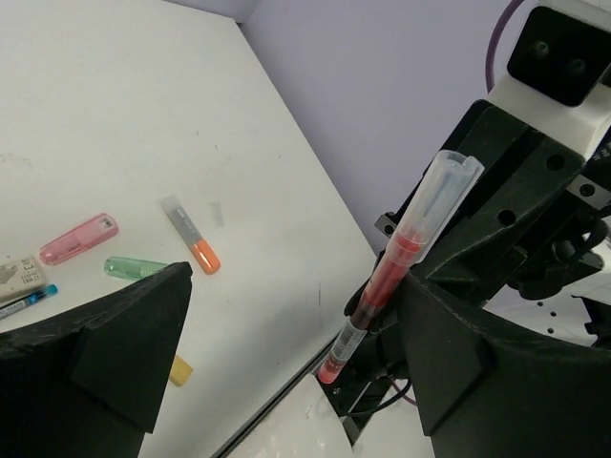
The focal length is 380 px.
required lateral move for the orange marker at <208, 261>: left
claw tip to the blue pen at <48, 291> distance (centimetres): 32.3
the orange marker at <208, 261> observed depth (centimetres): 49.4
